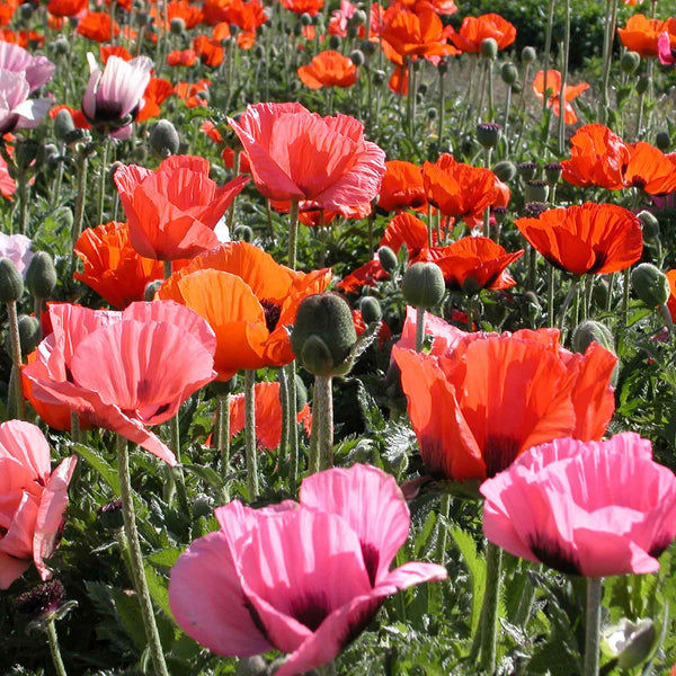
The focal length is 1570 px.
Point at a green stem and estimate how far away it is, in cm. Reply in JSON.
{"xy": [138, 556], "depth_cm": 84.6}
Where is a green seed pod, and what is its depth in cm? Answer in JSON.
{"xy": [322, 332], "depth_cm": 85.2}
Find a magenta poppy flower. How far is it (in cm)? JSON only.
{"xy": [298, 569], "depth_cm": 67.7}
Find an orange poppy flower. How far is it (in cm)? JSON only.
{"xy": [503, 398], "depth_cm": 77.0}
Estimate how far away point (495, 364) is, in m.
0.766
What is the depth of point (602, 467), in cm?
68.8
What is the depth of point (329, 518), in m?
0.672
